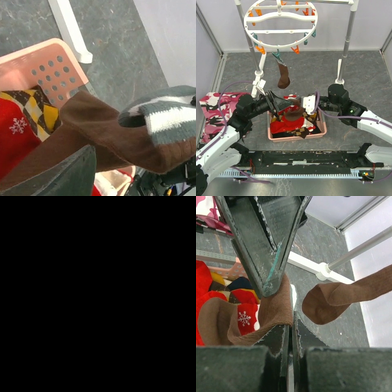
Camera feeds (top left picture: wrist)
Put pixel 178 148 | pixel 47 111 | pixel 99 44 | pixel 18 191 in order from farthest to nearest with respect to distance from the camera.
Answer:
pixel 99 44, pixel 47 111, pixel 178 148, pixel 18 191

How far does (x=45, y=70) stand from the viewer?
36.3cm

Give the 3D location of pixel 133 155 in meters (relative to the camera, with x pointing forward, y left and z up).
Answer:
(0.134, -0.018, -0.030)

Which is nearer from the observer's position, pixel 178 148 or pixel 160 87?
pixel 178 148

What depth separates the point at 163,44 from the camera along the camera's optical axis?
777 millimetres

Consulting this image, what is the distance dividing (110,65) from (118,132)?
0.424m

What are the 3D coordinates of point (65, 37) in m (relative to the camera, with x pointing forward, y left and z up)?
(0.469, 0.052, 0.102)

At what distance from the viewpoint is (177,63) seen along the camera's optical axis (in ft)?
2.544

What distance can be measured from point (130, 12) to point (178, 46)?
17.1 cm

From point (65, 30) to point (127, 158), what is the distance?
0.367 metres

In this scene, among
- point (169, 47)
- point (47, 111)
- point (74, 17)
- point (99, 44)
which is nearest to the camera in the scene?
point (47, 111)

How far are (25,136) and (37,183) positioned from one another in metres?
0.155

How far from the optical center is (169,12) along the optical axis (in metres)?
0.741

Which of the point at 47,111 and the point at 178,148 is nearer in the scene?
the point at 178,148

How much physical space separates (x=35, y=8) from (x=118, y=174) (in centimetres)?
29.8

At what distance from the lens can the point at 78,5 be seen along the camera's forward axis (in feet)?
1.775

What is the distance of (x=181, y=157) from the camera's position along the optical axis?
0.124 meters

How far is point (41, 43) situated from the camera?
0.313 metres

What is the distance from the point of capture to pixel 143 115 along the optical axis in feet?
0.455

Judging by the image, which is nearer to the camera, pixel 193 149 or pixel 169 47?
pixel 193 149

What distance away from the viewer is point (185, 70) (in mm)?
769

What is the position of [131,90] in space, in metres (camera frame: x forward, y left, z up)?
(0.598, -0.078, 0.017)

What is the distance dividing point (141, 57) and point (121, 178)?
456 millimetres
